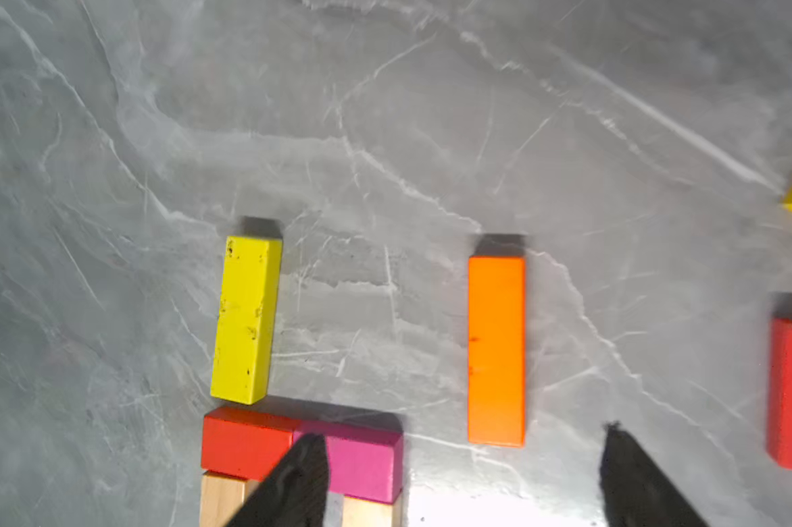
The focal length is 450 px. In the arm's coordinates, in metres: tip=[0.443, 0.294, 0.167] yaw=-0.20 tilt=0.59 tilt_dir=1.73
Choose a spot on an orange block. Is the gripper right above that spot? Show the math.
Orange block: pixel (495, 352)
Where the gripper would land: (509, 335)
Offset right in the picture ≈ -0.007 m
Offset up in the picture ≈ -0.009 m
Picture right, in the arm's axes = (cos(yaw), sin(yaw)) = (cos(-0.20), sin(-0.20)) = (0.980, -0.199)
Picture up, in the arm's axes = (-sin(yaw), cos(yaw)) = (0.199, 0.980)
Move = offset right × picture right + offset up × picture up = -0.007 × (0.980, -0.199) + (-0.009) × (0.199, 0.980) = (-0.009, -0.007) m
New position = tip + move = (0.443, 0.294) + (-0.009, -0.007) = (0.434, 0.287) m
Distance to move = √((-0.009)² + (-0.007)²) = 0.011 m
Lined up (within 0.02 m)? 0.011 < 0.02, so yes
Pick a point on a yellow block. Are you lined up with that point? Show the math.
Yellow block: pixel (245, 320)
Where the gripper would land: (509, 335)
Offset right in the picture ≈ -0.152 m
Offset up in the picture ≈ 0.000 m
Picture right, in the arm's axes = (cos(yaw), sin(yaw)) = (cos(-0.20), sin(-0.20)) = (0.980, -0.199)
Picture up, in the arm's axes = (-sin(yaw), cos(yaw)) = (0.199, 0.980)
Move = offset right × picture right + offset up × picture up = -0.152 × (0.980, -0.199) + 0.000 × (0.199, 0.980) = (-0.149, 0.030) m
New position = tip + move = (0.443, 0.294) + (-0.149, 0.030) = (0.294, 0.324) m
Distance to move = √((-0.149)² + 0.030²) = 0.152 m
Lined up (within 0.02 m)? 0.152 ≥ 0.02, so no
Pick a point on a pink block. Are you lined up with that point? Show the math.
Pink block: pixel (361, 459)
Where the gripper would land: (509, 335)
Offset right in the picture ≈ -0.079 m
Offset up in the picture ≈ -0.066 m
Picture right, in the arm's axes = (cos(yaw), sin(yaw)) = (cos(-0.20), sin(-0.20)) = (0.980, -0.199)
Picture up, in the arm's axes = (-sin(yaw), cos(yaw)) = (0.199, 0.980)
Move = offset right × picture right + offset up × picture up = -0.079 × (0.980, -0.199) + (-0.066) × (0.199, 0.980) = (-0.091, -0.049) m
New position = tip + move = (0.443, 0.294) + (-0.091, -0.049) = (0.352, 0.245) m
Distance to move = √((-0.091)² + (-0.049)²) = 0.103 m
Lined up (within 0.02 m)? 0.103 ≥ 0.02, so no
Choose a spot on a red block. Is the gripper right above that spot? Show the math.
Red block: pixel (245, 443)
Where the gripper would land: (509, 335)
Offset right in the picture ≈ -0.149 m
Offset up in the picture ≈ -0.065 m
Picture right, in the arm's axes = (cos(yaw), sin(yaw)) = (cos(-0.20), sin(-0.20)) = (0.980, -0.199)
Picture up, in the arm's axes = (-sin(yaw), cos(yaw)) = (0.199, 0.980)
Move = offset right × picture right + offset up × picture up = -0.149 × (0.980, -0.199) + (-0.065) × (0.199, 0.980) = (-0.159, -0.034) m
New position = tip + move = (0.443, 0.294) + (-0.159, -0.034) = (0.284, 0.260) m
Distance to move = √((-0.159)² + (-0.034)²) = 0.163 m
Lined up (within 0.02 m)? 0.163 ≥ 0.02, so no
